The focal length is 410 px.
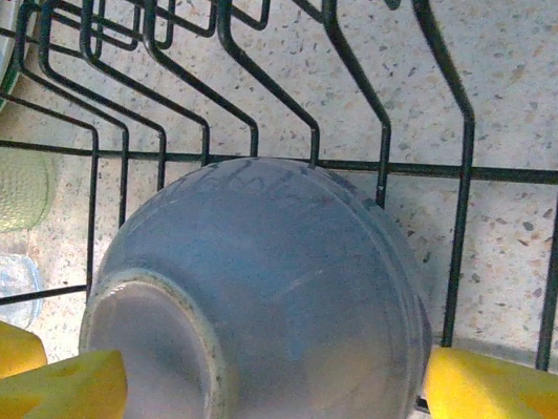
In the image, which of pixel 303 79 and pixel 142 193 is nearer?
pixel 303 79

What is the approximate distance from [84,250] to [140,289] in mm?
184

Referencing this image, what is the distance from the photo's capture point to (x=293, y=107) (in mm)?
135

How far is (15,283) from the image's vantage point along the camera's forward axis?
285mm

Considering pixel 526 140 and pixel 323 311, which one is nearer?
pixel 323 311

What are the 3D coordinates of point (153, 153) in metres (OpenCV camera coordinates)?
(-0.066, -0.029, 0.216)

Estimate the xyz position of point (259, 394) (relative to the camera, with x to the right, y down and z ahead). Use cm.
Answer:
(-0.4, 3.9, 8.6)

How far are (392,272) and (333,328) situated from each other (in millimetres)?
26

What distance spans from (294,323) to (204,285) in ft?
0.07

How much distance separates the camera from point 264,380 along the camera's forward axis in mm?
86

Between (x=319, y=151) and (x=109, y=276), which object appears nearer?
(x=109, y=276)

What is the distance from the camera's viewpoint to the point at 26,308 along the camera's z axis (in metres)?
0.28

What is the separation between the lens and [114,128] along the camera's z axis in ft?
0.79

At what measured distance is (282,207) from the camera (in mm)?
102

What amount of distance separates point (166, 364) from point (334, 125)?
0.12 meters

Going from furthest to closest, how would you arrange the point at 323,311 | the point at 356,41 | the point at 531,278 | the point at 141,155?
the point at 141,155 > the point at 356,41 > the point at 531,278 > the point at 323,311

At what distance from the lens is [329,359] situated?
9.1 cm

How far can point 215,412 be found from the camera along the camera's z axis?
0.08m

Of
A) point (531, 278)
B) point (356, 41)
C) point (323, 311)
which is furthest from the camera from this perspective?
point (356, 41)

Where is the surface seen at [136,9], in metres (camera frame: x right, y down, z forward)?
(-0.080, -0.112, 0.228)

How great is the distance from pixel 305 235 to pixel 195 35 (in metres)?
0.15

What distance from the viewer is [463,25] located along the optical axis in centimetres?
14.9

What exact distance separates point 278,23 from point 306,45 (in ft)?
0.06
